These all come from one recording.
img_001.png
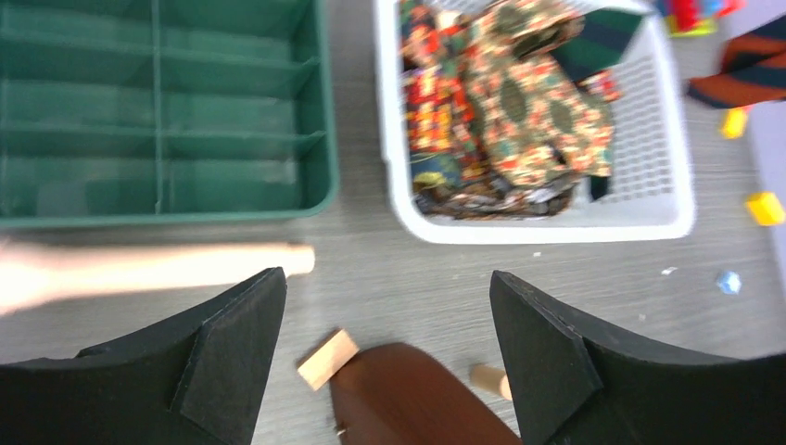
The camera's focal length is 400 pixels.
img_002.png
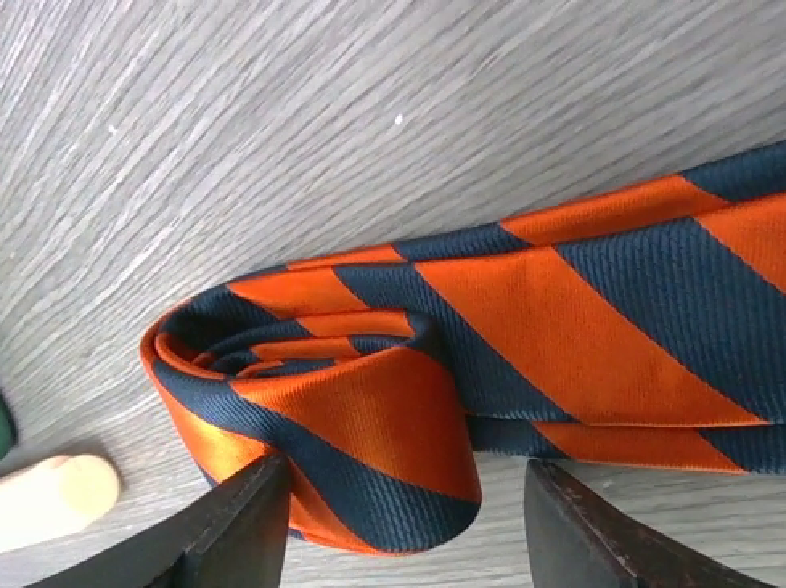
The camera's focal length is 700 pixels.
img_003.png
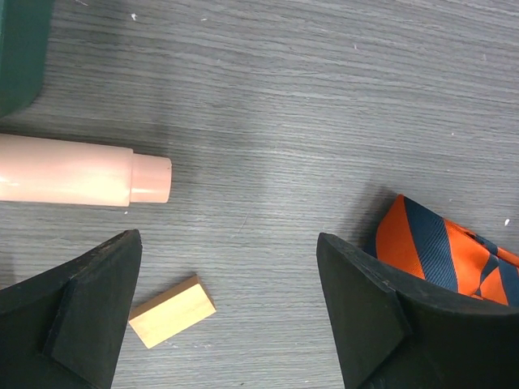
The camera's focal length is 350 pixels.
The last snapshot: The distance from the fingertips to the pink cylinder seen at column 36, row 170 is 9.6 cm.
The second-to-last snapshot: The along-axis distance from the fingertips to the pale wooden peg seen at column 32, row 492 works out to 6.0 cm.
